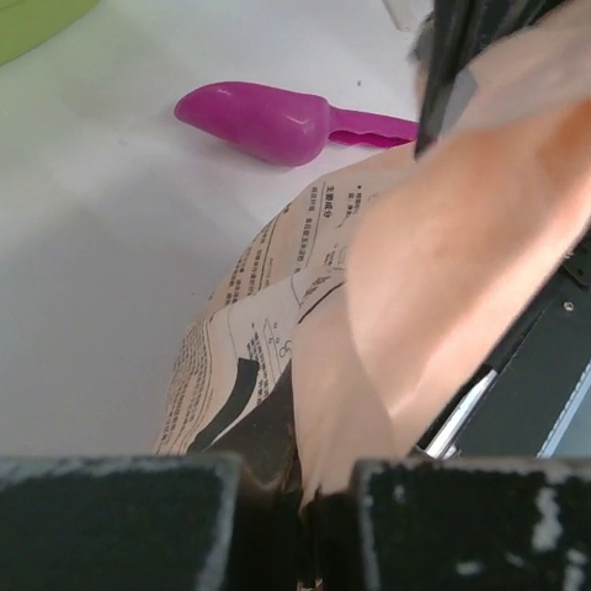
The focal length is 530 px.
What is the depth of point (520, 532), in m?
0.031
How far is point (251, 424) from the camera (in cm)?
9.2
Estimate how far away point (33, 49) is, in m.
0.391
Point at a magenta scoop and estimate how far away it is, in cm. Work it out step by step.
Pixel: (281, 123)
Edges: (287, 166), (301, 93)
Apparent span = √((301 - 287)² + (166 - 93)²) = 74 px
Physical span ≈ 5.4 cm
Distance from the camera = focal length × physical span / apparent span = 530 × 5.4 / 74 = 38.7 cm
